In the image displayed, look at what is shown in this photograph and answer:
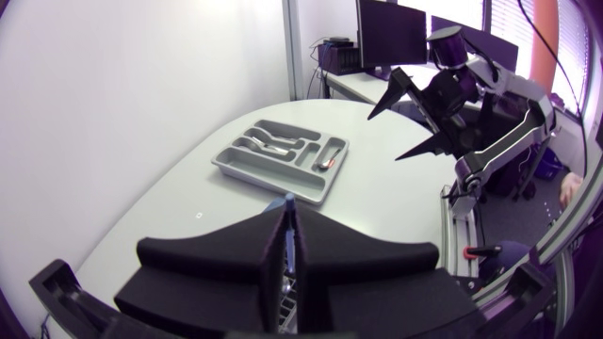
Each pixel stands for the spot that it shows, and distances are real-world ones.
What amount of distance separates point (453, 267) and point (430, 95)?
1.136 feet

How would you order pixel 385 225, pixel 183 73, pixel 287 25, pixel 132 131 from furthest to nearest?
pixel 287 25 → pixel 183 73 → pixel 132 131 → pixel 385 225

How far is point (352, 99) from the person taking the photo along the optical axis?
1.227 metres

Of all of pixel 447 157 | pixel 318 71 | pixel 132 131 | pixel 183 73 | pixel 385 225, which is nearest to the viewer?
pixel 385 225

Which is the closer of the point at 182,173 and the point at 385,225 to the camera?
the point at 385,225

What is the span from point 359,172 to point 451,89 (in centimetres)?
42.4

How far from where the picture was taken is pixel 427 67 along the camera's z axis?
63.60 inches

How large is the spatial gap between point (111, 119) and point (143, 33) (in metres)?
0.285

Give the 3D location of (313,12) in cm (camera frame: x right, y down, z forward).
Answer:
(15.6, -106.7, 135.8)

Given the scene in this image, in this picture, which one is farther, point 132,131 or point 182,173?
point 182,173

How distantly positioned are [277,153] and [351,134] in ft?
0.980

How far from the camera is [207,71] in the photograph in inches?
30.90

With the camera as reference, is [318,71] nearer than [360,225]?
No

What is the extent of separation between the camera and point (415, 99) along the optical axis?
286mm

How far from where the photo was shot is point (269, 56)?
1.156 meters

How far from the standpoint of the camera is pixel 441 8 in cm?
140.7

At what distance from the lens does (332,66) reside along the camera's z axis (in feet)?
4.513

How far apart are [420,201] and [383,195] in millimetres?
109

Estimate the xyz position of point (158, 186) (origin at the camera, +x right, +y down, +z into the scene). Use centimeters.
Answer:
(-45.8, 11.4, 62.2)

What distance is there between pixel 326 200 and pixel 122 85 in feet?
2.248

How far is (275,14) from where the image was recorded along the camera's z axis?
43.12 inches

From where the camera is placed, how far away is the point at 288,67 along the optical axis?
100.4 centimetres

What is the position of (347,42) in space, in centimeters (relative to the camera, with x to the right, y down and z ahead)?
(37.3, -75.9, 129.0)
